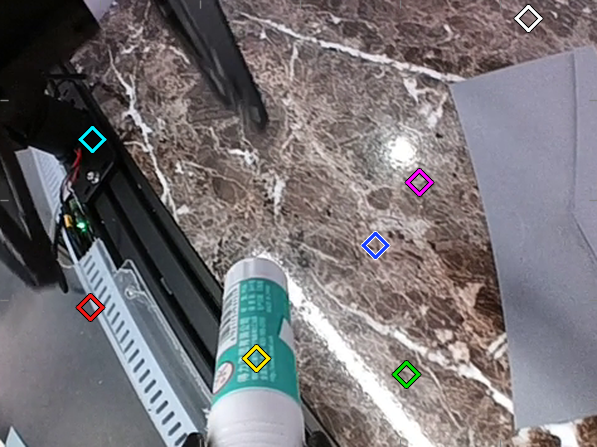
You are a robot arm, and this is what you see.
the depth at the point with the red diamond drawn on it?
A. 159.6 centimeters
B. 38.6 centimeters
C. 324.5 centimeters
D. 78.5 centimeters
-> B. 38.6 centimeters
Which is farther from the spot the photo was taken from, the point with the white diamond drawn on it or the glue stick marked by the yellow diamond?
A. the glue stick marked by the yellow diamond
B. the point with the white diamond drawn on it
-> B. the point with the white diamond drawn on it
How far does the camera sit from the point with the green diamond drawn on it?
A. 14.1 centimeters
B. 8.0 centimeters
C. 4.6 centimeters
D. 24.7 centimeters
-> D. 24.7 centimeters
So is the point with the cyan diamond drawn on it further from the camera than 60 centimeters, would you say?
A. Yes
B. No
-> B. No
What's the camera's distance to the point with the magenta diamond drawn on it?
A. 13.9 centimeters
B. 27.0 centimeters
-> B. 27.0 centimeters
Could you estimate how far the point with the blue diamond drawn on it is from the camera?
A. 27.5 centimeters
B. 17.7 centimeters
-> A. 27.5 centimeters
